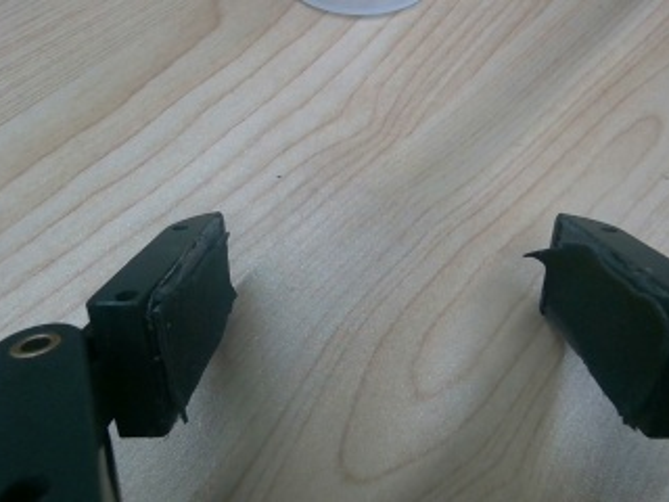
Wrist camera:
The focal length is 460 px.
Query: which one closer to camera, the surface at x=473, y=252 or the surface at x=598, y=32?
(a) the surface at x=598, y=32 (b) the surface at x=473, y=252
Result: (b)
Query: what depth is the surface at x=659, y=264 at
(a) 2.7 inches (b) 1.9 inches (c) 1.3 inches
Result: (a)
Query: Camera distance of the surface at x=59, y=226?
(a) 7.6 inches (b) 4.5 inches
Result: (b)
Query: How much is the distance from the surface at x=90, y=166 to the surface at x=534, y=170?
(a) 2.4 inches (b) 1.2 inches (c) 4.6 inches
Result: (c)
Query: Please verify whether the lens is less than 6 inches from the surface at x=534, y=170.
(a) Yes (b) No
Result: (a)
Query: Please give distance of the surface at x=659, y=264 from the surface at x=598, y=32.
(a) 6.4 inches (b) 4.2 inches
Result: (b)
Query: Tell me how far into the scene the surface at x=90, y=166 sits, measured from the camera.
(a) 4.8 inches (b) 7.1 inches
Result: (a)
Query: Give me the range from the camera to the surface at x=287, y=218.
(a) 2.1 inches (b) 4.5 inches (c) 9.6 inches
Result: (b)
